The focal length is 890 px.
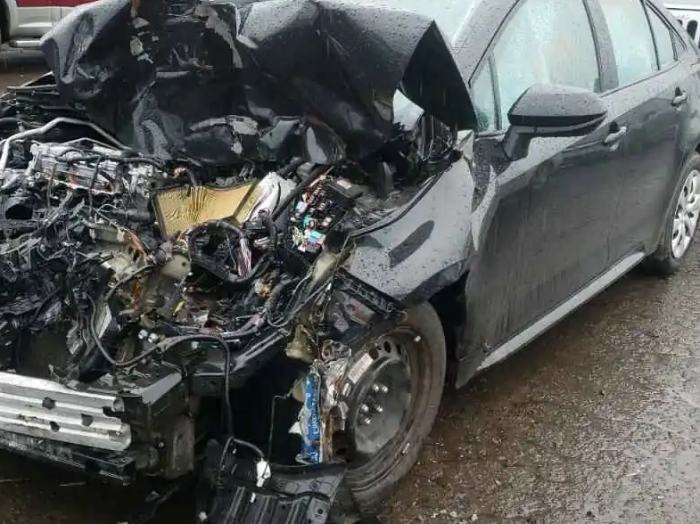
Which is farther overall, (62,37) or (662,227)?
(662,227)

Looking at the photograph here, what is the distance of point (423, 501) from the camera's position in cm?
319

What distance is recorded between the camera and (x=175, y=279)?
8.75ft

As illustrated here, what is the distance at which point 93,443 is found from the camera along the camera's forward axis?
2.45m

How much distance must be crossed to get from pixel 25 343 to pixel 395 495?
55.0 inches

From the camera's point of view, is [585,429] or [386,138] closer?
[386,138]

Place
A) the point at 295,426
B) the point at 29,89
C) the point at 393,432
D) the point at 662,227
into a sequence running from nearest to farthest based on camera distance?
the point at 295,426 < the point at 393,432 < the point at 29,89 < the point at 662,227

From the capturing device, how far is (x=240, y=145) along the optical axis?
3080 millimetres

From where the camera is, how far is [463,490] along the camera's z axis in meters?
3.27

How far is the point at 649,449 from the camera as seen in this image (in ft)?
12.0

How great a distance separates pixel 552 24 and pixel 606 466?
184 cm

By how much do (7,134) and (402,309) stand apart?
186cm

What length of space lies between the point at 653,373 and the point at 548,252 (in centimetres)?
104

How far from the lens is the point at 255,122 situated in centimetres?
312

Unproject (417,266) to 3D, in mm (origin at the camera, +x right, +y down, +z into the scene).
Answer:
(211, 12, 2793)

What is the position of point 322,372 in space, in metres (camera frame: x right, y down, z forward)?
(-0.08, 0.32, 2.62)

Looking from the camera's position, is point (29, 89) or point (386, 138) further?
point (29, 89)

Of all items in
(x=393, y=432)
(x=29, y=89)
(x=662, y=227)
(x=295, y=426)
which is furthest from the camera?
(x=662, y=227)

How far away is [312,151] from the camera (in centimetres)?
295

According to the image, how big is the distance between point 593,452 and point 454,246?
49.3 inches

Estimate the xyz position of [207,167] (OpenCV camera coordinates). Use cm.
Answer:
(-50, -33, 310)

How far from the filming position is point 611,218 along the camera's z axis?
4.24m

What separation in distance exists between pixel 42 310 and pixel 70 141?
1.03 metres
